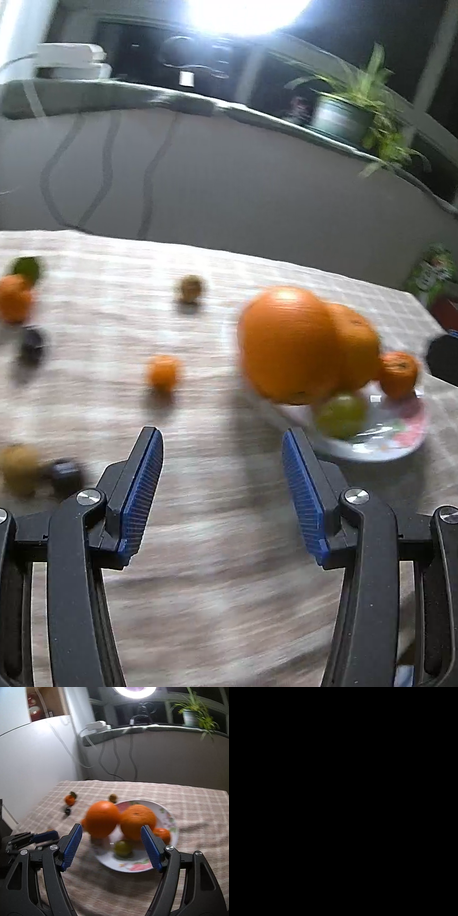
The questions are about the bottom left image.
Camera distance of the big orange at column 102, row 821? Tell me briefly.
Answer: Depth: 18.1 centimeters.
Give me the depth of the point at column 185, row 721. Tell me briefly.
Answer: 40.7 centimeters or so.
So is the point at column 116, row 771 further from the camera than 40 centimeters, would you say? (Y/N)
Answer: Y
